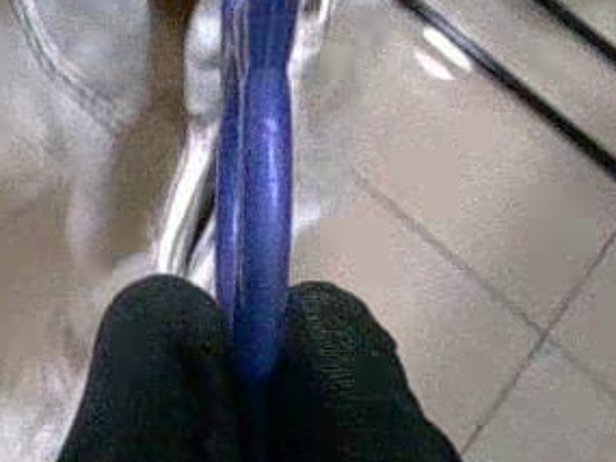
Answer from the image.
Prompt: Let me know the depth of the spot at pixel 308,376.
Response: about 8cm

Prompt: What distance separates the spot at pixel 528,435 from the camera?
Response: about 90cm

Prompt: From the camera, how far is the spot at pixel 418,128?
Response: about 100cm

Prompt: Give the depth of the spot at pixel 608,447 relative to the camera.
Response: about 92cm

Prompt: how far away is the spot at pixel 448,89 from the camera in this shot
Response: about 103cm

